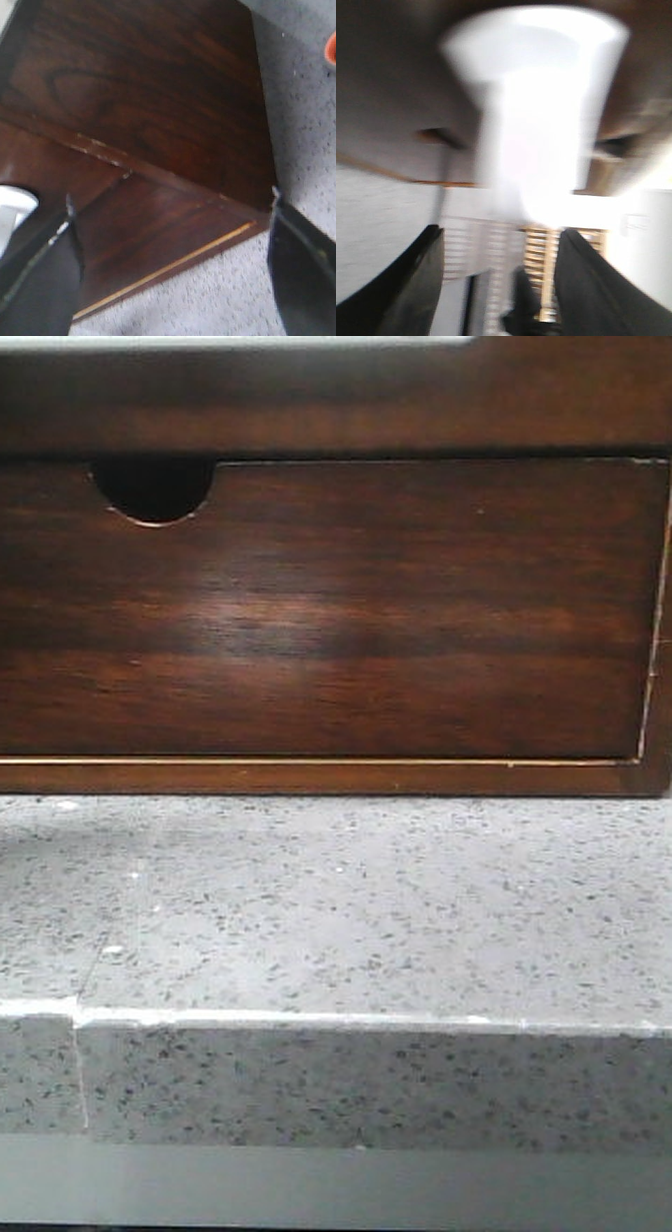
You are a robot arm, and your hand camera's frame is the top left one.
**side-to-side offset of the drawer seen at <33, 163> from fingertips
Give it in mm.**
left 74 mm

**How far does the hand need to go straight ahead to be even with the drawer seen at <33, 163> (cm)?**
approx. 10.3 cm

